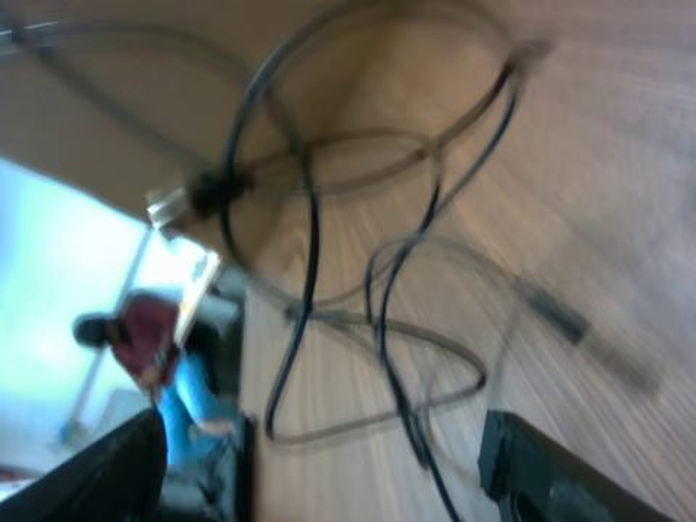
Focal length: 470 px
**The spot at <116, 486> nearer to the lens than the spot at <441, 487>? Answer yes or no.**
yes

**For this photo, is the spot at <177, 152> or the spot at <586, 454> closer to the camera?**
the spot at <586, 454>

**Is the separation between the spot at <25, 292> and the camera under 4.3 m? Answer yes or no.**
yes

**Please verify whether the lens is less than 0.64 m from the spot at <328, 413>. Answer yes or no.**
yes

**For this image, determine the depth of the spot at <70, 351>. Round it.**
3.18 m

